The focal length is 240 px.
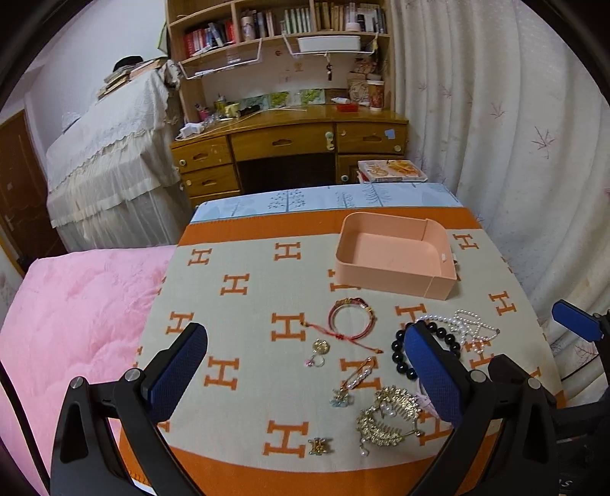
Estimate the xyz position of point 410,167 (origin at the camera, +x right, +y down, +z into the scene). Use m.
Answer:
(0.435, -0.375, 0.841)

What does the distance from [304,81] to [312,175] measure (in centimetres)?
65.6

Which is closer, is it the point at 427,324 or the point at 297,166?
the point at 427,324

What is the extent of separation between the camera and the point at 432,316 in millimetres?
283

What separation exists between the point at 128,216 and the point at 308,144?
45.14 inches

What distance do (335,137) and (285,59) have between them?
0.745 metres

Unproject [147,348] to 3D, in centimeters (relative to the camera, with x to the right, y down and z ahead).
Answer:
(-24.7, 14.1, 29.0)

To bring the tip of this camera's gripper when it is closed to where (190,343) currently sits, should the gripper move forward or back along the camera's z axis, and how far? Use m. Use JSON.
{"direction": "back", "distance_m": 0.041}

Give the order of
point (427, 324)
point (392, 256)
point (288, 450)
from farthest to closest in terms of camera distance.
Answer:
point (392, 256) > point (427, 324) > point (288, 450)

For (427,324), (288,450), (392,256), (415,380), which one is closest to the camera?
(288,450)

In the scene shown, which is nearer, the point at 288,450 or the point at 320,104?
the point at 288,450

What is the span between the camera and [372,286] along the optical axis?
32.9cm

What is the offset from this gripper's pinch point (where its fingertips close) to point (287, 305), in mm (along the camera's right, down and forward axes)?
(-23, 31, 202)

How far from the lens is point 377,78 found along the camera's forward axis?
1033mm

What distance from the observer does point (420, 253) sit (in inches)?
14.62

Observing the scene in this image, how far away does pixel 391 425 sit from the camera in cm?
19.8

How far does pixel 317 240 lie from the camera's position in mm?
421

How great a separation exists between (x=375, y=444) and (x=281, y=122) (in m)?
1.109

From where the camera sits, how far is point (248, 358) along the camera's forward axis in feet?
0.912

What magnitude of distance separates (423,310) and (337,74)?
1464 mm

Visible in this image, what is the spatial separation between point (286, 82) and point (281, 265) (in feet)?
4.523

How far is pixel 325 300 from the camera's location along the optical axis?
33.1 centimetres

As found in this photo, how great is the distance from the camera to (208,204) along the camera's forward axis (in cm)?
57.0

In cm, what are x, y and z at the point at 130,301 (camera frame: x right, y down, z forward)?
(-48.5, 12.1, 51.9)

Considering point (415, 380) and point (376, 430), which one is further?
point (415, 380)

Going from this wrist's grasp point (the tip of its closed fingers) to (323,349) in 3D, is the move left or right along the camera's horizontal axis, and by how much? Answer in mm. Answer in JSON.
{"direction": "right", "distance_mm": 24}

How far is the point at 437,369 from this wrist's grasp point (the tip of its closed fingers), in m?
0.078
